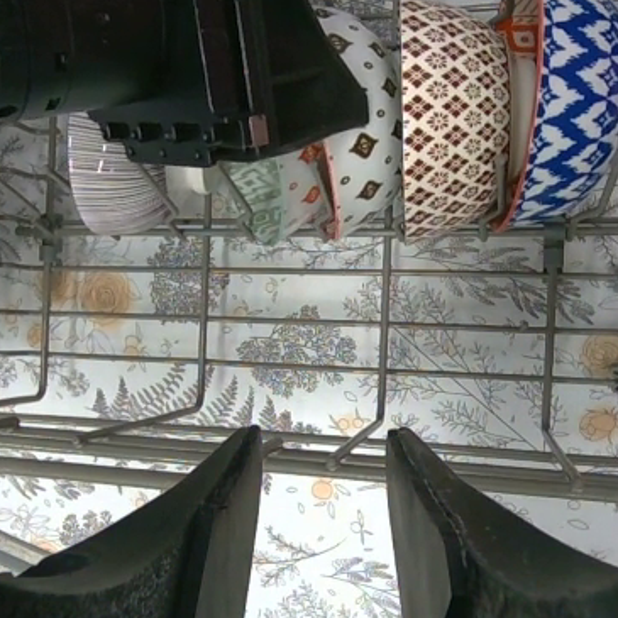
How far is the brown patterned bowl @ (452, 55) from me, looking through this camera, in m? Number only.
0.269
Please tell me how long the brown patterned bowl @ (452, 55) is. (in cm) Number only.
9.4
